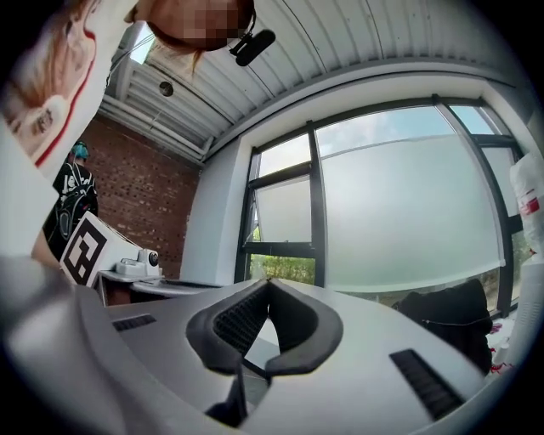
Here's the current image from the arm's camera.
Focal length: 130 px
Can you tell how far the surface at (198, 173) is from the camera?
roughly 7.4 feet
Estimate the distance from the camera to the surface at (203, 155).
roughly 6.5 feet
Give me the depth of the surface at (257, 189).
roughly 5.7 feet
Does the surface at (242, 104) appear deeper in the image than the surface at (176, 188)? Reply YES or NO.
NO
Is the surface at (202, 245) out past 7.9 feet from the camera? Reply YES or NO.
NO
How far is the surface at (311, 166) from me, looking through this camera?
roughly 4.0 feet
